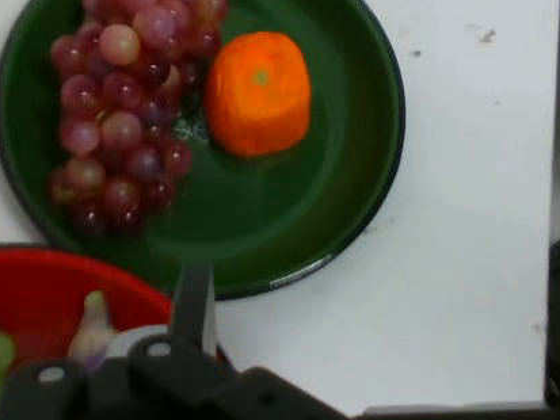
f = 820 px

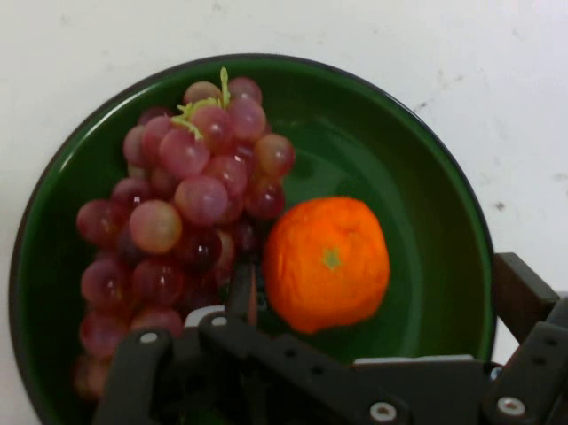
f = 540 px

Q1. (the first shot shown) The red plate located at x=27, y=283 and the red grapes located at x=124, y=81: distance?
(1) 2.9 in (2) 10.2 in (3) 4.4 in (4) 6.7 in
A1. (3) 4.4 in

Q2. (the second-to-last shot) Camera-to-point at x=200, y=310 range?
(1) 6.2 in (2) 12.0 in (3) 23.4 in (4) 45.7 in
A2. (1) 6.2 in

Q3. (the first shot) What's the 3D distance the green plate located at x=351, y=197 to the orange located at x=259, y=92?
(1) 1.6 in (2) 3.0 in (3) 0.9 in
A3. (2) 3.0 in

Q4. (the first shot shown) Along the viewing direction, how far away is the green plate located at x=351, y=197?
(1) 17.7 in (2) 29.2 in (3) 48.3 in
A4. (1) 17.7 in

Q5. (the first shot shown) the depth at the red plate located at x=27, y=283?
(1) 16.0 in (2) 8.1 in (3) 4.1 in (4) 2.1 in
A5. (1) 16.0 in

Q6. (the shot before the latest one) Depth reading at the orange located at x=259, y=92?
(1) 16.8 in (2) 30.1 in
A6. (1) 16.8 in

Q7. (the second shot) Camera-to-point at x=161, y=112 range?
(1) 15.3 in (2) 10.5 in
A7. (2) 10.5 in

